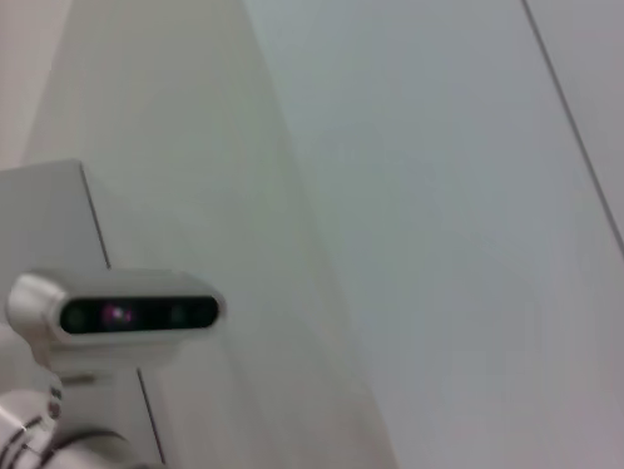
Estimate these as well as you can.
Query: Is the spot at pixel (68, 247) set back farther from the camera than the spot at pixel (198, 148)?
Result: yes
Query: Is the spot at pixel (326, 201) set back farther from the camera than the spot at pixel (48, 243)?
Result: no
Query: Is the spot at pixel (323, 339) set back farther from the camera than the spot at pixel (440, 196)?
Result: yes
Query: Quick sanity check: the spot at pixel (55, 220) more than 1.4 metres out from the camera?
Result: yes
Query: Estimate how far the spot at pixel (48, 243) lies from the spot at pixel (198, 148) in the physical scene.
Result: 0.60 metres
